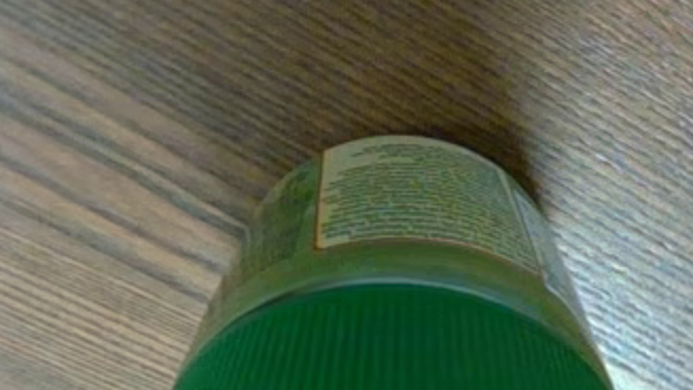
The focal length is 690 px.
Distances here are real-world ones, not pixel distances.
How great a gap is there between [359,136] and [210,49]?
34 mm

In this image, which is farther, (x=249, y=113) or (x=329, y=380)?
(x=249, y=113)

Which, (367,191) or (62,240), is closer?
(367,191)

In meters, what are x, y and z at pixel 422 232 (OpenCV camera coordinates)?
(0.011, 0.005, 0.096)

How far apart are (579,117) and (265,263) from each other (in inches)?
2.92

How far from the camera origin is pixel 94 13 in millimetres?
137

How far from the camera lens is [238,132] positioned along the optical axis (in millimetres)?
144

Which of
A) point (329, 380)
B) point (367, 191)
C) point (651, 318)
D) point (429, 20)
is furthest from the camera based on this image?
point (651, 318)

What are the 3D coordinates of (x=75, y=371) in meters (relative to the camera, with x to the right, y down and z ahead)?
(-0.068, 0.045, 0.172)

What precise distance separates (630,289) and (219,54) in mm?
102

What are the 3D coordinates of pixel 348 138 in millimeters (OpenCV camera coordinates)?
(1, -11, 143)

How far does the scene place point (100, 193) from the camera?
0.498 feet

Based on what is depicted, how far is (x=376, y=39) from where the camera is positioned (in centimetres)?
13.5

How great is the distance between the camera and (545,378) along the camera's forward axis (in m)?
0.074

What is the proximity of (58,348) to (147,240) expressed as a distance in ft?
0.133

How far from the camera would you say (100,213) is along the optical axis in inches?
6.06

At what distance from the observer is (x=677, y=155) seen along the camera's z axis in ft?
0.454

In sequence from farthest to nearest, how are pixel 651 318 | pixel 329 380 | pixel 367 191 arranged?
pixel 651 318, pixel 367 191, pixel 329 380

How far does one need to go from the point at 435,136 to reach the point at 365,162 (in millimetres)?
23

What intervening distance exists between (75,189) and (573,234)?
10.9 centimetres

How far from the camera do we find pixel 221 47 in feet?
0.452

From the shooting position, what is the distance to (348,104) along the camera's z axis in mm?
140

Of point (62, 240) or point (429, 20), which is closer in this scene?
point (429, 20)
